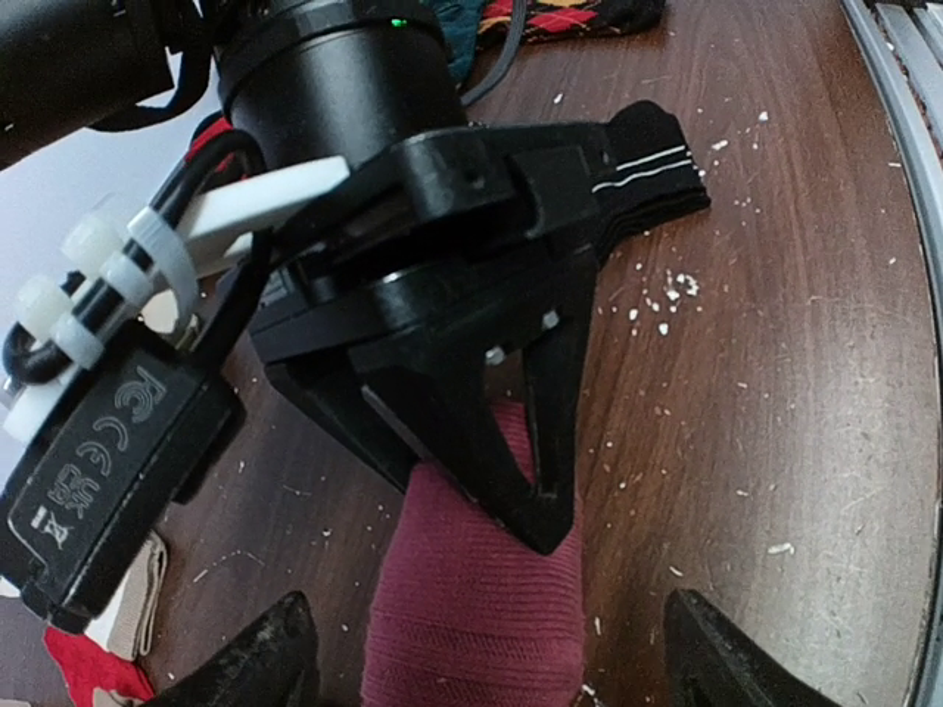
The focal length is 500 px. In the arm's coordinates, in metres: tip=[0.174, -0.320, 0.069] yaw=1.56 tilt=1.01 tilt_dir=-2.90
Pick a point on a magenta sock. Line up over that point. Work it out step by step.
Magenta sock: at (476, 614)
Spot straight below the gripper: (518, 622)
Gap right in the image ≈ -0.008 m
Gap up in the image ≈ 0.002 m
Image right, in the arm's axes = (cos(yaw), sin(yaw)) = (cos(1.56), sin(1.56)) = (0.011, 1.000)
Image up, in the arm's axes = (-sin(yaw), cos(yaw)) = (-1.000, 0.011)
Move = gap right × image right + gap up × image up = -0.008 × (0.011, 1.000) + 0.002 × (-1.000, 0.011) = (-0.002, -0.008) m
Target = tip + move = (0.174, -0.320) + (-0.002, -0.008) = (0.172, -0.328) m
Length of the move = √((-0.002)² + (-0.008)²) = 0.008 m
Lined up before moving (within 0.02 m)? 0.008 < 0.02, so yes
